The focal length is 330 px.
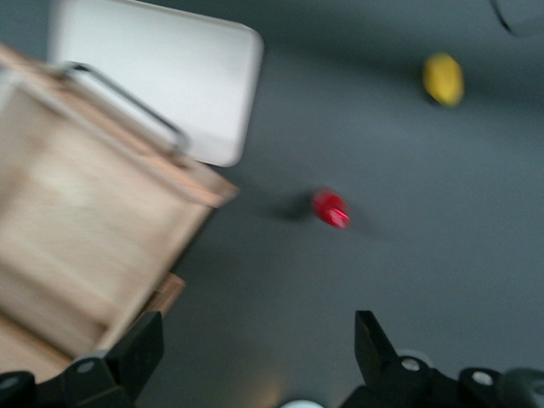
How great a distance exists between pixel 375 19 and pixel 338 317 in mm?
608

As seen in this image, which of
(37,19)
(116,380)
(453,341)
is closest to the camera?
(116,380)

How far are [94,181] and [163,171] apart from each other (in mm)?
134

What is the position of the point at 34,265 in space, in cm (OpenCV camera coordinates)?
(-31.4, 8.0, 42.2)

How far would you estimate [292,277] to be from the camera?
703 millimetres

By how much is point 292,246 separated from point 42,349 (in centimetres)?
44.3

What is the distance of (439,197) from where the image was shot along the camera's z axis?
2.192 feet

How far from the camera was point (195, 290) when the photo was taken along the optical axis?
71.0cm

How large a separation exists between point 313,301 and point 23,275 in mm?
517

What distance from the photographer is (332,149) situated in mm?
650

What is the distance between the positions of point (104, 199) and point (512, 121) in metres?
0.732

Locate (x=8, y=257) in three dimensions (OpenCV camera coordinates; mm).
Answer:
(-349, 69, 422)

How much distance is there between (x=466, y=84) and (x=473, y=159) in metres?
0.146

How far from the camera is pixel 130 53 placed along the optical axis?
2.014ft

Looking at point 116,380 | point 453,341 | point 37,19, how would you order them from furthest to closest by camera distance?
point 453,341, point 37,19, point 116,380

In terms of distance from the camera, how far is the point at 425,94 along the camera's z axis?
62.9cm

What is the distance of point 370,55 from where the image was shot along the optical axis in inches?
24.25

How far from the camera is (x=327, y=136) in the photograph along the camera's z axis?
64.6 cm

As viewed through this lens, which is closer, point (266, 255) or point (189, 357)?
point (266, 255)

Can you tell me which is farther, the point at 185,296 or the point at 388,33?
the point at 185,296

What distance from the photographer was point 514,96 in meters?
0.628

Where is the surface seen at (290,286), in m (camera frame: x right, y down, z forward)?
(0.031, 0.176, 0.707)
